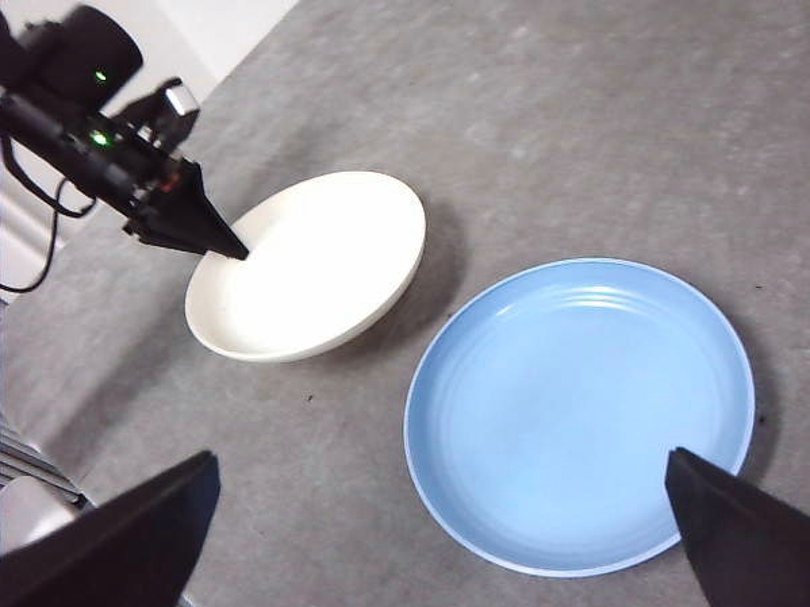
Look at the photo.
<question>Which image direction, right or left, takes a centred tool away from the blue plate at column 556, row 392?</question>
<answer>Left.</answer>
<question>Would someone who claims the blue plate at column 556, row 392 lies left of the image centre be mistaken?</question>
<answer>Yes.</answer>
